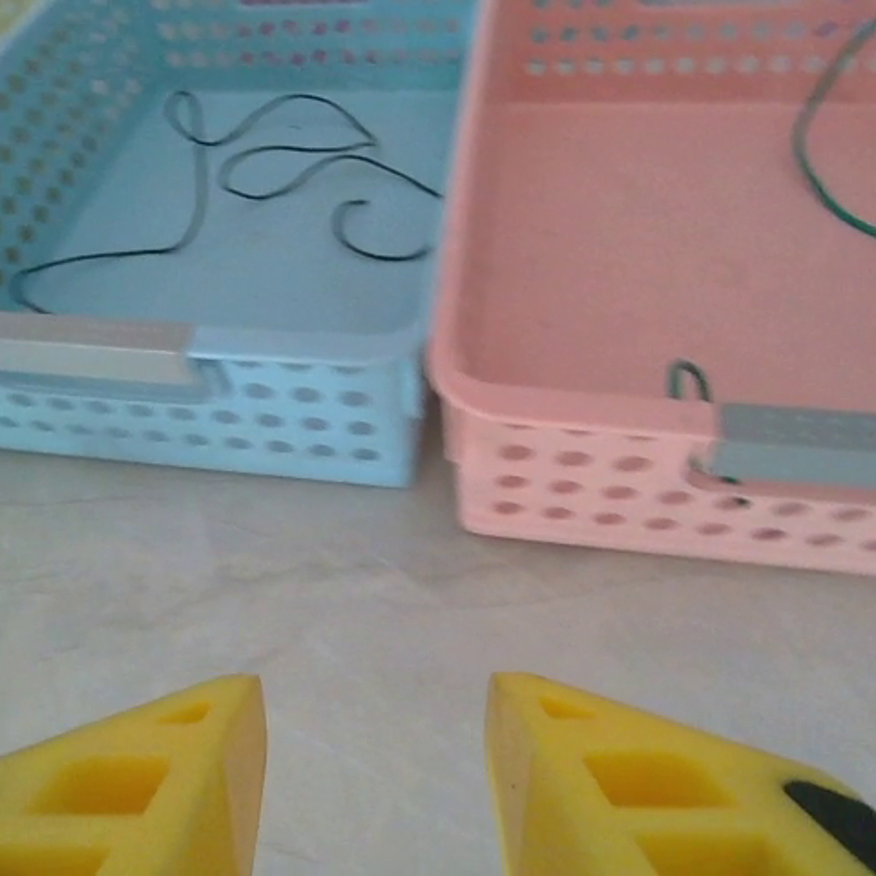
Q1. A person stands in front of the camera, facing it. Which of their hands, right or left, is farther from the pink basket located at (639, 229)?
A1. Right

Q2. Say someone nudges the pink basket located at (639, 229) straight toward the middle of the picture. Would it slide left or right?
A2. Left

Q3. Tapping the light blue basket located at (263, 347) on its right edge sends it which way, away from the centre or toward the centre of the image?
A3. Away from the centre

